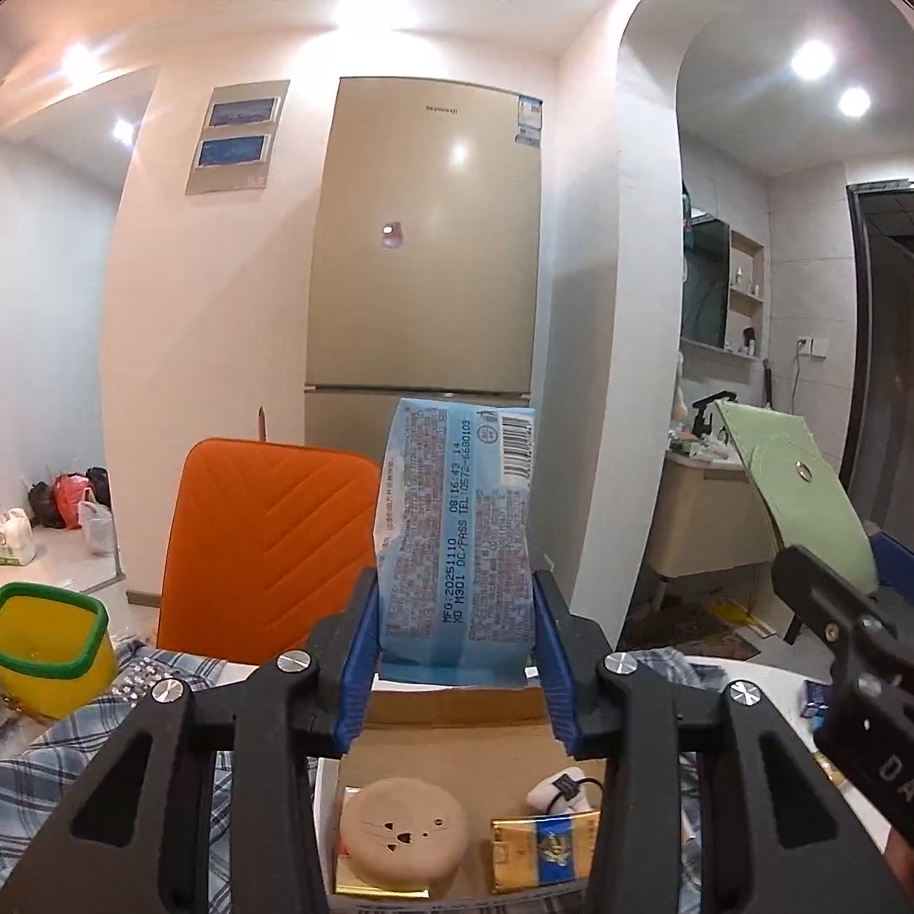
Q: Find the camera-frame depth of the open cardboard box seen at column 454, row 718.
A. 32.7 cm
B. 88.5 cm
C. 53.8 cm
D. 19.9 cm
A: A
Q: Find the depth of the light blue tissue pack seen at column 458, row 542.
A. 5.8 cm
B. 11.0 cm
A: B
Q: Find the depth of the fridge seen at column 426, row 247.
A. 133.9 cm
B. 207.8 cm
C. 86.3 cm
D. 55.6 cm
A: C
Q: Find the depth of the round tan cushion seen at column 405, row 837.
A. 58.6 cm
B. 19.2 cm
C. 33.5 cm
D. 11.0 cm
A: B
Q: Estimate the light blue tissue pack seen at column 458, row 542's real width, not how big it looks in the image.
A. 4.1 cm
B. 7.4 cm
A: A
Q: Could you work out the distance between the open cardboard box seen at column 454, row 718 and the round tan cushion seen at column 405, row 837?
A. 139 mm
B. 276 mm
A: A
